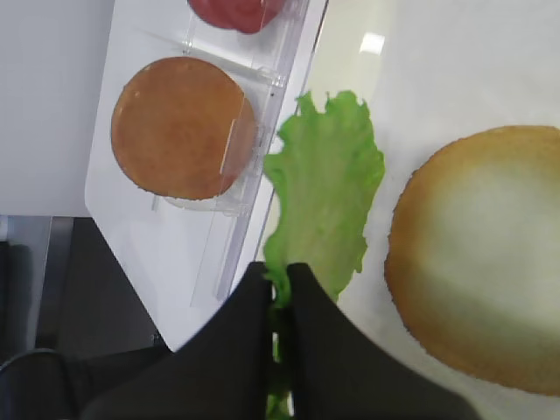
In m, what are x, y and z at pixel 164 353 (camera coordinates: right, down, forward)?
(-0.120, 0.159, 0.437)

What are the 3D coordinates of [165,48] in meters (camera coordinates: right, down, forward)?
(-0.126, -0.161, 0.465)

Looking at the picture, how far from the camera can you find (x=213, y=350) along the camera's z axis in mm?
73

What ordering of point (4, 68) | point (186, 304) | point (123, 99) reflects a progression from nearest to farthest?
1. point (123, 99)
2. point (186, 304)
3. point (4, 68)

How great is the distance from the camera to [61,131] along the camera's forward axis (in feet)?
2.231

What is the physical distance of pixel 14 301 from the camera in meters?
1.124

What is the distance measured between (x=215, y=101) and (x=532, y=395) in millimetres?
229

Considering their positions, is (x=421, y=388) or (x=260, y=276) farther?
(x=260, y=276)

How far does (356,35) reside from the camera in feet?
0.758

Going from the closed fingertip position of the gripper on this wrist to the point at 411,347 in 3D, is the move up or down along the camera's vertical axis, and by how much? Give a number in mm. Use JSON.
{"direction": "down", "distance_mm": 46}

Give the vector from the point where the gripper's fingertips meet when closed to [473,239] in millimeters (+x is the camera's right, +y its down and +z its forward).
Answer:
(73, -9, 40)

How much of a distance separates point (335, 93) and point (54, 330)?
2.928 ft

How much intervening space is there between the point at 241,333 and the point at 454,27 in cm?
17.3

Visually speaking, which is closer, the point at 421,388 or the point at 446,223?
the point at 421,388

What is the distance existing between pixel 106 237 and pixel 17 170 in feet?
0.671

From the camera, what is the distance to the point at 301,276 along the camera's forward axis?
0.106 meters

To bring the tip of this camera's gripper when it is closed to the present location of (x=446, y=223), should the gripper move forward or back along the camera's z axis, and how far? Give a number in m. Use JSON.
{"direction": "forward", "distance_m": 0.049}

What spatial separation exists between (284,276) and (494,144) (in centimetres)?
9.9

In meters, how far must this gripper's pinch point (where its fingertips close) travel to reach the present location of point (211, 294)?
0.249

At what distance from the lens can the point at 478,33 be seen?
183 mm

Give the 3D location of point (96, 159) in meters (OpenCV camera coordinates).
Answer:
(-0.284, -0.057, 0.657)

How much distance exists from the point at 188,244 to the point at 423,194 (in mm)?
264

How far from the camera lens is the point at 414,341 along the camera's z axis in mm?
200

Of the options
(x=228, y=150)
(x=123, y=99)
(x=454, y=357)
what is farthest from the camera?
(x=228, y=150)

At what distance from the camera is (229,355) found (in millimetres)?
71

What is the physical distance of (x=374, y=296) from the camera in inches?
8.65

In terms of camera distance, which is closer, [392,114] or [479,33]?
[479,33]
